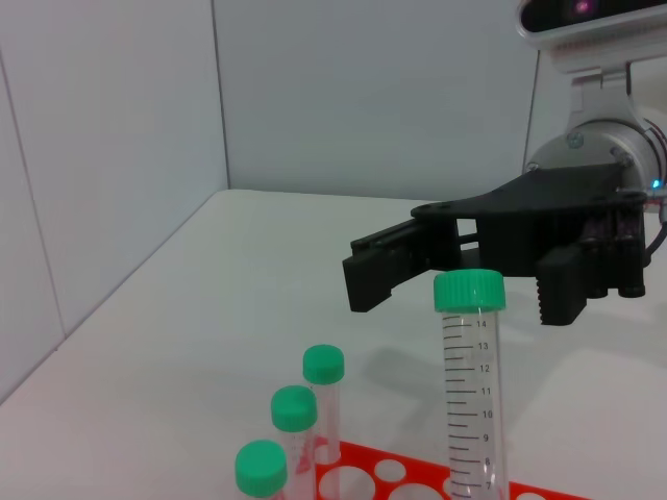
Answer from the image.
Find the depth of point (224, 341). [inches]
=> 21.0 inches
Could you figure out which of point (484, 154) and point (325, 431) is farther away?
=> point (484, 154)
Need depth of point (359, 102) from the camera. [inches]
=> 30.8 inches
Estimate the real-world distance between point (359, 102) and point (484, 154). [inches]
=> 6.6 inches
I'd like the distance from the camera to point (412, 153). [inches]
=> 31.6 inches
